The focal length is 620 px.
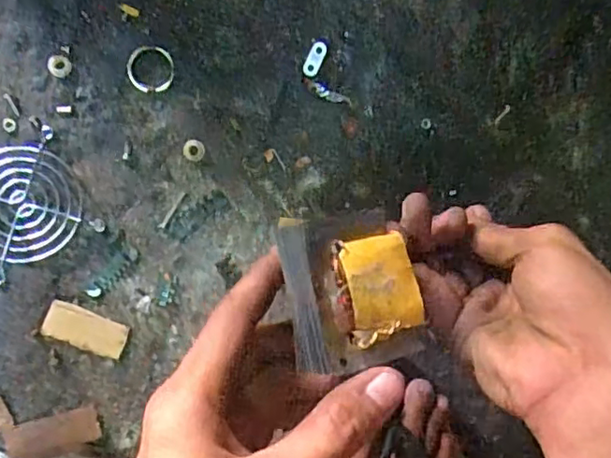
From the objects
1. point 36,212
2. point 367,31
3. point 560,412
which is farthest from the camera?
point 367,31

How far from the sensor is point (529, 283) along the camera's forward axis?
27.2 centimetres

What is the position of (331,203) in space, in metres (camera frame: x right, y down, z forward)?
(0.018, -0.018, 0.437)

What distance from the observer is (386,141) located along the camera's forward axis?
0.444 metres

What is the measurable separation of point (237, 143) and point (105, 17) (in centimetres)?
12.1

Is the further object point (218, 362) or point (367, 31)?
point (367, 31)

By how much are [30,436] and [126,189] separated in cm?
17.2

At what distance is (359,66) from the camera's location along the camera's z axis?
44.3 centimetres

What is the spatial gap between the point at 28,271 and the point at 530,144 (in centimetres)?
36.4

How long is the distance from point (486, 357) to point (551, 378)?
0.030 m

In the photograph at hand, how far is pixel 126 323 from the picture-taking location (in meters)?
0.413

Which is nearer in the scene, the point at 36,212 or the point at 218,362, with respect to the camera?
the point at 218,362

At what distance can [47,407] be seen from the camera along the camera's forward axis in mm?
404

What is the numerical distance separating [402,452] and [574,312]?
0.647 feet

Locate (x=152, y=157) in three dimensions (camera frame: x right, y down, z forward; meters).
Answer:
(-0.105, -0.049, 0.422)

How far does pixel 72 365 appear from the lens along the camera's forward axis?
0.406 m

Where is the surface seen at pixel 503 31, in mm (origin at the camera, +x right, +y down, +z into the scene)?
(148, -148, 463)

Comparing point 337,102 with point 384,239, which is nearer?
point 384,239

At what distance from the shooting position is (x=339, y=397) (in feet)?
0.801

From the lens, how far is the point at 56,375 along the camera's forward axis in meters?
0.405

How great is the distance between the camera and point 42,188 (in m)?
0.406

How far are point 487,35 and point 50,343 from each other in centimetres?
37.8

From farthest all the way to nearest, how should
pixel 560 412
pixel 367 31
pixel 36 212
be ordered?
1. pixel 367 31
2. pixel 36 212
3. pixel 560 412
